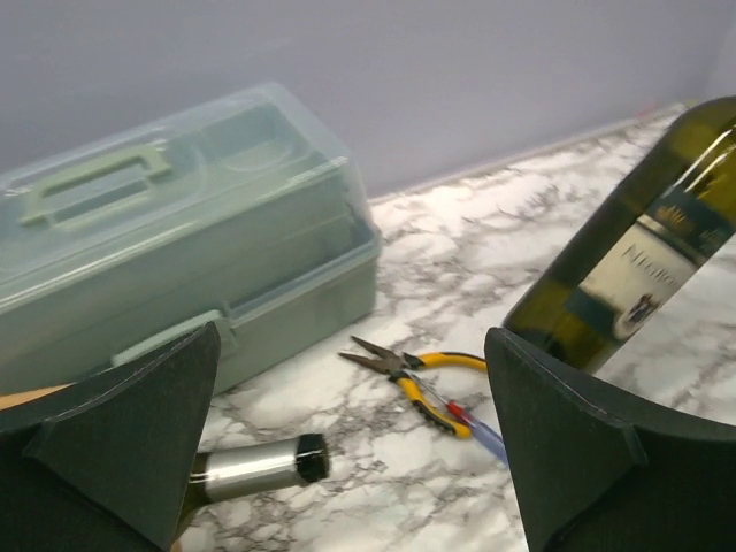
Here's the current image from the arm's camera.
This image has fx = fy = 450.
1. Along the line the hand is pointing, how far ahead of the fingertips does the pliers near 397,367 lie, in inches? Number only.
5.9
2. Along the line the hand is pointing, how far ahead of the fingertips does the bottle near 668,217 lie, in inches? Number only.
5.0
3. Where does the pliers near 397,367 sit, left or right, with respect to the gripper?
right
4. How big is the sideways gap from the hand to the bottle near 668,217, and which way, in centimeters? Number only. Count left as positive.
-19.1
